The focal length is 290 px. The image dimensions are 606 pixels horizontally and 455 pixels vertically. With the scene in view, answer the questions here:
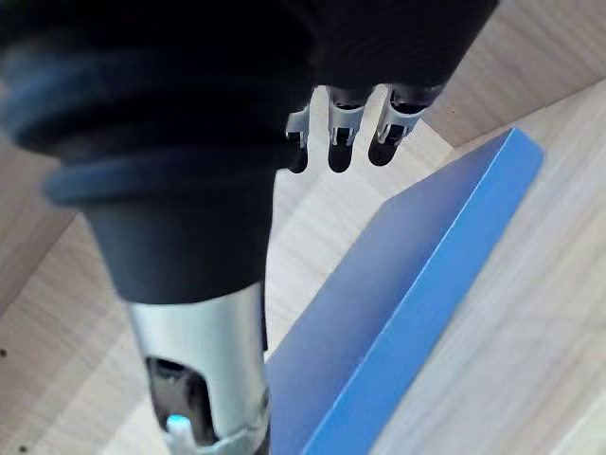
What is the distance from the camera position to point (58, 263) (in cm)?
39.0

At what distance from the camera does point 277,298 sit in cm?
43.9

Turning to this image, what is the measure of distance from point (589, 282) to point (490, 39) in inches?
9.20

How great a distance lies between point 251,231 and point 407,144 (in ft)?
1.521

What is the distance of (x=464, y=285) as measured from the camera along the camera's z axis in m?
0.221

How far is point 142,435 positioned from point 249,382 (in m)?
0.472

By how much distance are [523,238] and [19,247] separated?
45.1 centimetres

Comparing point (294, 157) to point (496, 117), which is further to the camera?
point (496, 117)

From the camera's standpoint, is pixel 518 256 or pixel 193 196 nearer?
pixel 193 196

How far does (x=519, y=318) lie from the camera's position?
0.169 metres

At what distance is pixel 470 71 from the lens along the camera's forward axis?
11.73 inches

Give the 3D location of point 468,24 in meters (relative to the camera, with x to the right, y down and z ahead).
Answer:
(0.039, -0.049, 0.064)

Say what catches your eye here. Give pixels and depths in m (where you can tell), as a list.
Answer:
- light wooden shelf [530,314]: 0.165 m
- blue folder [416,257]

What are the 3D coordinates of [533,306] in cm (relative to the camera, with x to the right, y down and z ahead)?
(14.0, 4.0, 16.6)

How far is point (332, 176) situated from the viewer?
1.471 feet

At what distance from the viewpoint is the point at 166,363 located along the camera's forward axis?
58 mm

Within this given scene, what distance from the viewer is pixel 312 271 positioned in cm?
44.4

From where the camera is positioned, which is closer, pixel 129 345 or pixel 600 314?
pixel 600 314
